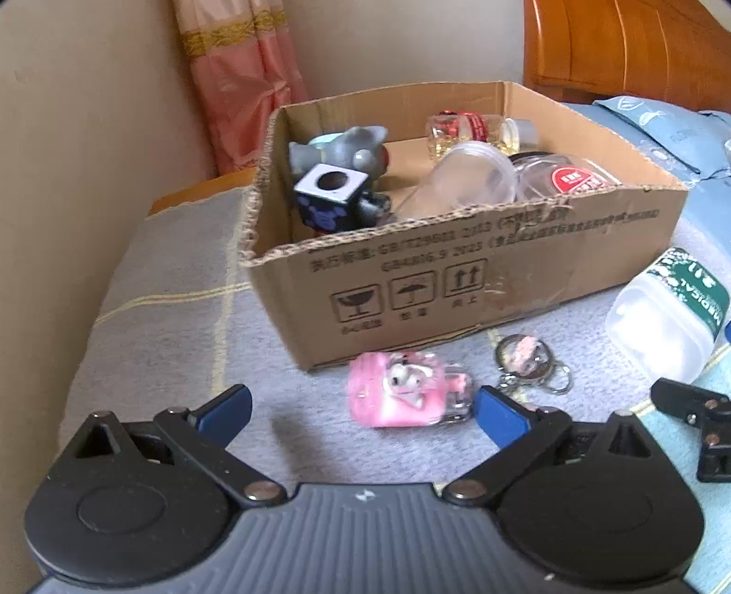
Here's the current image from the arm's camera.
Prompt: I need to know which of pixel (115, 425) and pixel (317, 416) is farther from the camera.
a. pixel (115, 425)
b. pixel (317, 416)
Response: b.

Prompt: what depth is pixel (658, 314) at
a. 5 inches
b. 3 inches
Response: a.

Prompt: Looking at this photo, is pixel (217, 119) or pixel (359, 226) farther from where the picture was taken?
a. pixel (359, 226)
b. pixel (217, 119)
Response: b.

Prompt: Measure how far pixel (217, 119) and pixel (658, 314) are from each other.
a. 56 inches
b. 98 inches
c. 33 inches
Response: c.

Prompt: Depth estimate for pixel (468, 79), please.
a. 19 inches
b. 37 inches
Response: b.

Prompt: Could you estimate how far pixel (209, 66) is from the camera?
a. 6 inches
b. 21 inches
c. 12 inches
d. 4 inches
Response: b.

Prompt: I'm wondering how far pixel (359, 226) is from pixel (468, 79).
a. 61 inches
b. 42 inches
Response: b.

